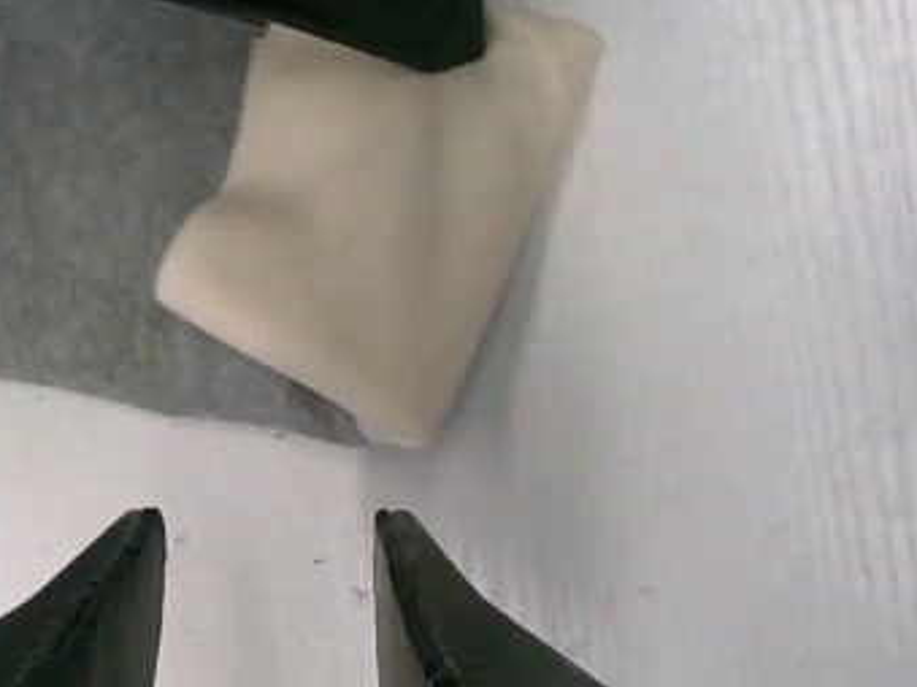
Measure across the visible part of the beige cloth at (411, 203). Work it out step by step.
Actual size ≈ 5.7 cm
Edge pixels: (241, 126), (515, 250)
Apparent size = √((515 − 241)² + (250 − 126)²) = 301 px
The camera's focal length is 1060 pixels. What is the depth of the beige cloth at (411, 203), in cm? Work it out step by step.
Distance from the camera = focal length × actual size / apparent size = 1060 × 5.7 / 301 = 20.1 cm
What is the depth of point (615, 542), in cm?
19.7
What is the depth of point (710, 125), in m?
0.18
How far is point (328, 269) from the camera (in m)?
0.18
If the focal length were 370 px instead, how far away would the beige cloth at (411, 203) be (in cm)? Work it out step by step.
Distance from the camera = focal length × actual size / apparent size = 370 × 5.7 / 301 = 7.0 cm
